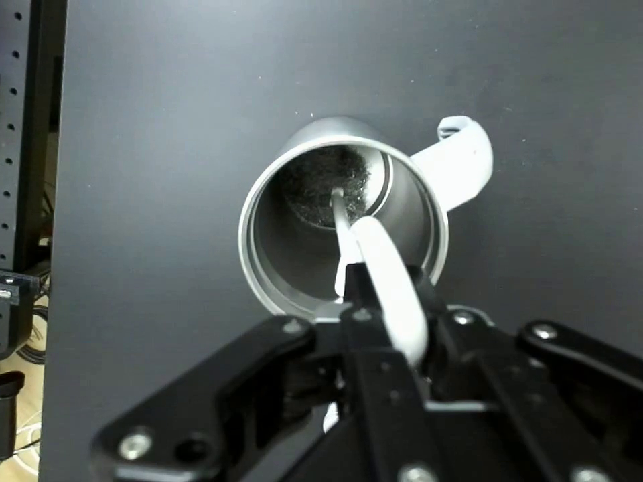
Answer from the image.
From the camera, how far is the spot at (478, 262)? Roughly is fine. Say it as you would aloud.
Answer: Forty-four centimetres.
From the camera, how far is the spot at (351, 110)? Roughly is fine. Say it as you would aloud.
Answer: Forty-one centimetres.
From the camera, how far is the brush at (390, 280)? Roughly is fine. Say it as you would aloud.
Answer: Fifteen centimetres.
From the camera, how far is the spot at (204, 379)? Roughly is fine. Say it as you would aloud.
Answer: Ten centimetres.
